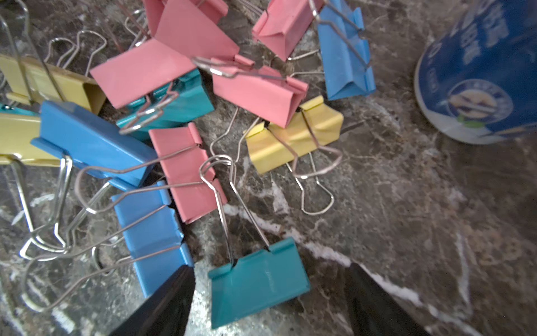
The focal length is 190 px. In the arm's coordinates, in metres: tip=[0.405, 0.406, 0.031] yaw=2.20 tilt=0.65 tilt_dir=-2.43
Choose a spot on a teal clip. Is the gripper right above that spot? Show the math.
Teal clip: at (256, 282)
Where the gripper would land: (267, 275)
Offset right in the picture ≈ -0.007 m
Offset up in the picture ≈ -0.004 m
Picture right, in the arm's axes = (cos(yaw), sin(yaw)) = (cos(2.20), sin(2.20)) = (-0.589, 0.808)
Picture up, in the arm's axes = (-sin(yaw), cos(yaw)) = (-0.808, -0.589)
Move = offset right × picture right + offset up × picture up = -0.007 × (-0.589, 0.808) + (-0.004) × (-0.808, -0.589) = (0.007, -0.003) m
Target = tip + move = (0.405, 0.406) + (0.007, -0.003) = (0.412, 0.403) m
Distance to move = √(0.007² + (-0.003)²) = 0.008 m
Lined up (within 0.02 m)? 0.008 < 0.02, so yes
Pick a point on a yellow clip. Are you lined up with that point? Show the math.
Yellow clip: at (269, 154)
Where the gripper would land: (267, 275)
Offset right in the picture ≈ 0.001 m
Offset up in the picture ≈ 0.057 m
Picture right, in the arm's axes = (cos(yaw), sin(yaw)) = (cos(2.20), sin(2.20)) = (-0.589, 0.808)
Picture up, in the arm's axes = (-sin(yaw), cos(yaw)) = (-0.808, -0.589)
Move = offset right × picture right + offset up × picture up = 0.001 × (-0.589, 0.808) + 0.057 × (-0.808, -0.589) = (-0.047, -0.033) m
Target = tip + move = (0.405, 0.406) + (-0.047, -0.033) = (0.358, 0.373) m
Distance to move = √((-0.047)² + (-0.033)²) = 0.057 m
Lined up (within 0.02 m)? 0.057 ≥ 0.02, so no
